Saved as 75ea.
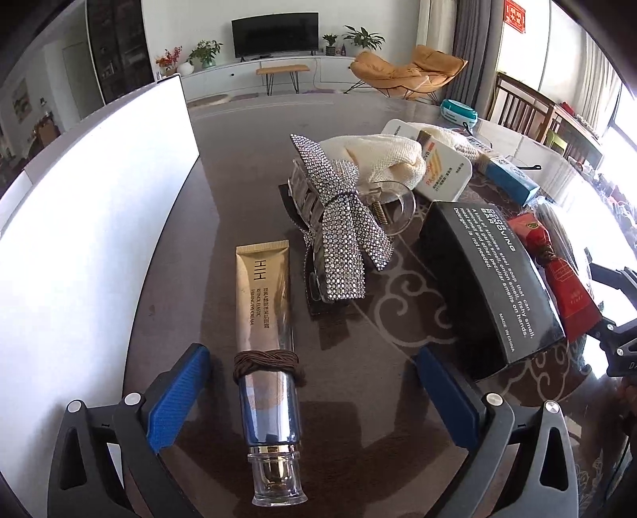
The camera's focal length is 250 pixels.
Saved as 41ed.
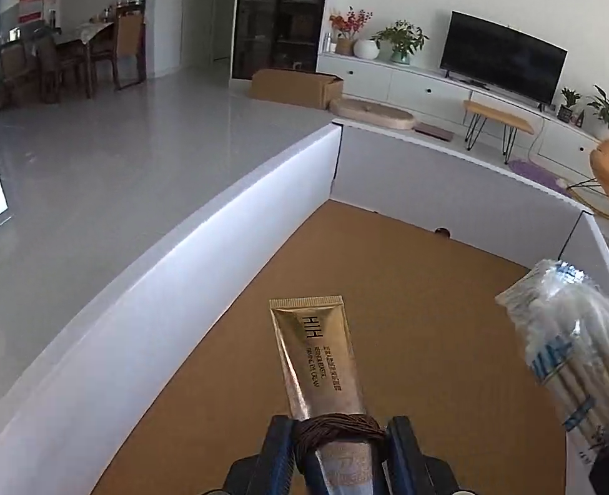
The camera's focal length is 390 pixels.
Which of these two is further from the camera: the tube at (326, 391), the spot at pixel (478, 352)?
The spot at pixel (478, 352).

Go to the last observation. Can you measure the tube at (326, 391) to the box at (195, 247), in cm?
15.8 cm.

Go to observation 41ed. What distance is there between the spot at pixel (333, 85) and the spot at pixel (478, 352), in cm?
270.0 cm.

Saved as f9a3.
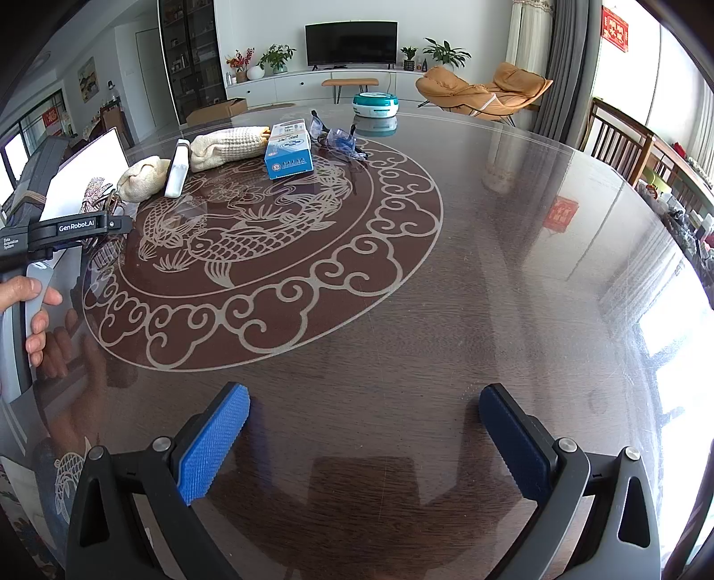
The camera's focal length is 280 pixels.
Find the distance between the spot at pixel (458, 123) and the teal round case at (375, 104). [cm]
14.1 cm.

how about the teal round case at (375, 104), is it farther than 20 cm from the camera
Yes.

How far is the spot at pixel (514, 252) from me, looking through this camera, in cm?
17.1 cm.

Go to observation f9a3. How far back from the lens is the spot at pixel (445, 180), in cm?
23.0 cm.

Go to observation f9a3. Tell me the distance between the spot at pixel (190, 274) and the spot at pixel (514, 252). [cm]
22.6 cm.

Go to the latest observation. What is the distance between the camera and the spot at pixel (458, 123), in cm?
36.2 cm.

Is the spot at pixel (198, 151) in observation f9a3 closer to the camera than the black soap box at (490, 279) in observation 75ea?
No.

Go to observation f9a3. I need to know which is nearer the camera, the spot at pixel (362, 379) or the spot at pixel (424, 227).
The spot at pixel (362, 379).

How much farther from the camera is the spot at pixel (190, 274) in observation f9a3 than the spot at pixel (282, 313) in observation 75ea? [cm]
5.1 cm.

